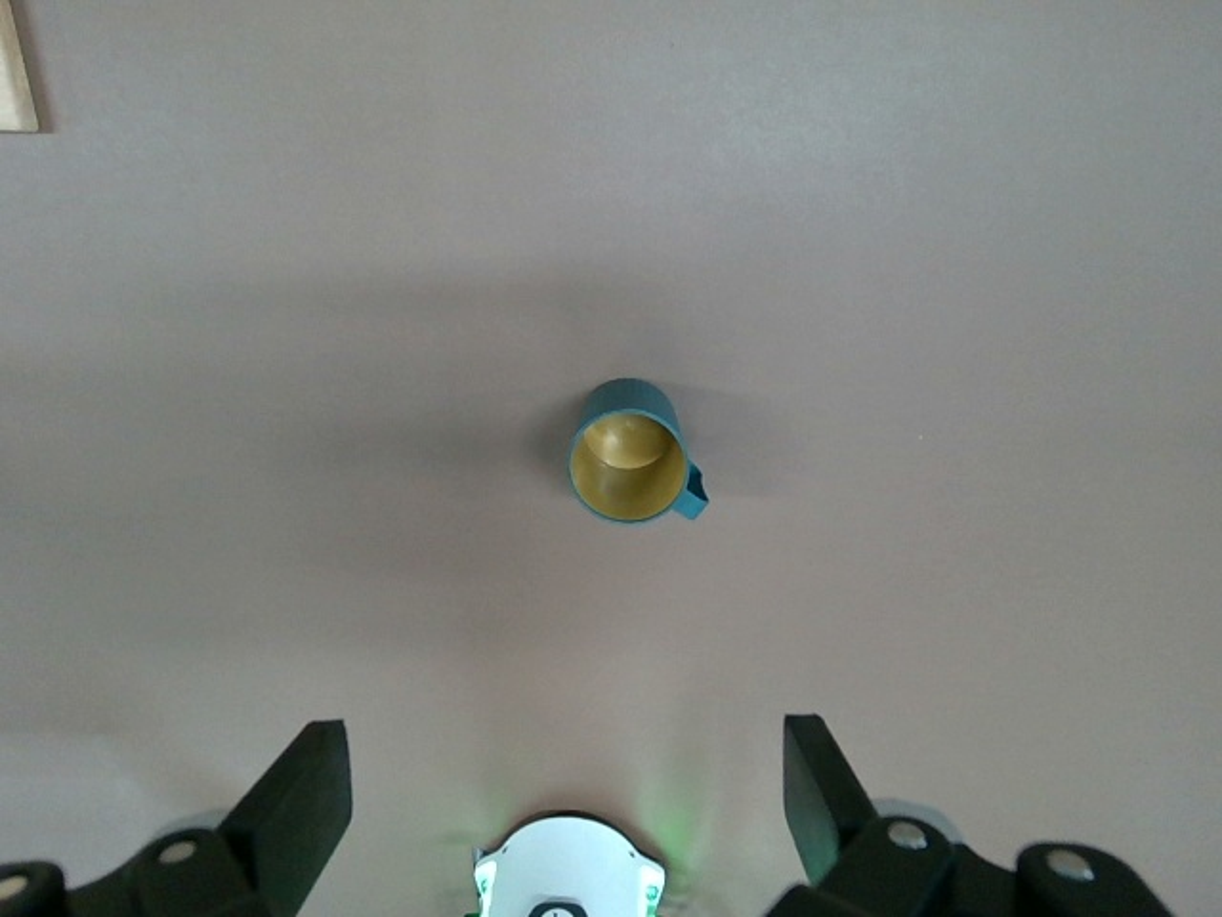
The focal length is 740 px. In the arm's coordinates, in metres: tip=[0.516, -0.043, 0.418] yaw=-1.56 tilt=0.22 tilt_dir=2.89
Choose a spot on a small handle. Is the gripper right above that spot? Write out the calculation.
Small handle: pixel (690, 505)
Going straight down, the gripper lands at: (626, 359)
Offset right in the picture ≈ 0.046 m
Offset up in the picture ≈ -0.089 m
Picture right, in the arm's axes = (cos(yaw), sin(yaw)) = (cos(-1.56), sin(-1.56)) = (0.011, -1.000)
Picture up, in the arm's axes = (-sin(yaw), cos(yaw)) = (1.000, 0.011)
Move = offset right × picture right + offset up × picture up = 0.046 × (0.011, -1.000) + (-0.089) × (1.000, 0.011) = (-0.088, -0.047) m
New position = tip + move = (0.516, -0.043) + (-0.088, -0.047) = (0.428, -0.090) m
Distance to move = √((-0.088)² + (-0.047)²) = 0.100 m
Lined up (within 0.02 m)? 0.100 ≥ 0.02, so no
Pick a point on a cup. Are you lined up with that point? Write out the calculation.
Cup: pixel (634, 472)
Going straight down, the gripper lands at: (626, 359)
Offset right in the picture ≈ 0.006 m
Offset up in the picture ≈ -0.084 m
Picture right, in the arm's axes = (cos(yaw), sin(yaw)) = (cos(-1.56), sin(-1.56)) = (0.011, -1.000)
Picture up, in the arm's axes = (-sin(yaw), cos(yaw)) = (1.000, 0.011)
Move = offset right × picture right + offset up × picture up = 0.006 × (0.011, -1.000) + (-0.084) × (1.000, 0.011) = (-0.084, -0.007) m
New position = tip + move = (0.516, -0.043) + (-0.084, -0.007) = (0.432, -0.050) m
Distance to move = √((-0.084)² + (-0.007)²) = 0.084 m
Lined up (within 0.02 m)? 0.084 ≥ 0.02, so no
